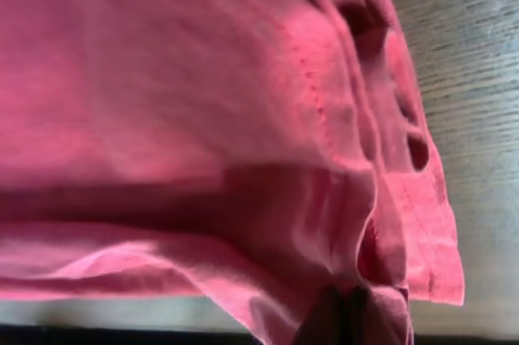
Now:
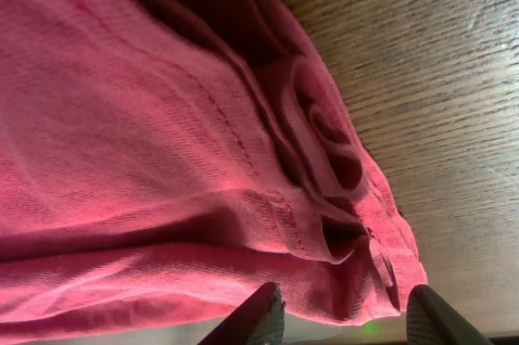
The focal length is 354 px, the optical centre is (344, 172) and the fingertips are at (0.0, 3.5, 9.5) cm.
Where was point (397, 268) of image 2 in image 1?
[436, 258]
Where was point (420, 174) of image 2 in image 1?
[476, 163]
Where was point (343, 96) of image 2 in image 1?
[418, 76]
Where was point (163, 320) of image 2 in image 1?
[192, 290]
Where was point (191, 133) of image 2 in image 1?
[271, 100]
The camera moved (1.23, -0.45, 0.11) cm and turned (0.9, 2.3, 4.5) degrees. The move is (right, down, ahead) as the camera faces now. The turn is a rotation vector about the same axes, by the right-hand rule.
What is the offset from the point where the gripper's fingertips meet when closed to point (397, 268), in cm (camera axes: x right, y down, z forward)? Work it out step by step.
In image 1: (436, 258)
Lens distortion: small
With the camera's turn undone = (436, 258) rotated by (-0.9, -2.3, -4.5) degrees = (428, 256)
Disparity in x = 428 − 397 = 31 px
Pixels from centre = 428 − 344 = 84 px
Depth = (focal length × move right − pixels from centre × move ahead) ÷ disparity = (354 × 1.23 − 84 × 0.11) ÷ 31 = (435.42 − 9.24) ÷ 31 = 426.18 ÷ 31 = 13.7 cm
Right of the camera = (x − centre x) × depth ÷ focal length = (397 − 344) × 13.7 ÷ 354 = 2.1 cm
Down from the camera = (y − centre y) × depth ÷ focal length = (268 − 172) × 13.7 ÷ 354 = 3.7 cm
Offset = (right, down, depth) − fingertips = (2.1, 3.7, 13.7) − (0.0, 3.5, 9.5) = (2.1, 0.2, 4.2) cm
Is that point where the fingertips would close? no
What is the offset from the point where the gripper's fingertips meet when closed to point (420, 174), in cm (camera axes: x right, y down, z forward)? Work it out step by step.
In image 1: (476, 163)
Lens distortion: small
With the camera's turn undone = (476, 163) rotated by (-0.9, -2.3, -4.5) degrees = (459, 159)
Disparity in x = 459 − 420 = 39 px
Pixels from centre = 459 − 344 = 115 px
Depth = (focal length × move right − pixels from centre × move ahead) ÷ disparity = (354 × 1.23 − 115 × 0.11) ÷ 39 = (435.42 − 12.65) ÷ 39 = 422.77 ÷ 39 = 10.8 cm
Right of the camera = (x − centre x) × depth ÷ focal length = (420 − 344) × 10.8 ÷ 354 = 2.3 cm
Down from the camera = (y − centre y) × depth ÷ focal length = (174 − 172) × 10.8 ÷ 354 = 0.1 cm
Offset = (right, down, depth) − fingertips = (2.3, 0.1, 10.8) − (0.0, 3.5, 9.5) = (2.3, -3.4, 1.3) cm
Is that point where the fingertips would close? no
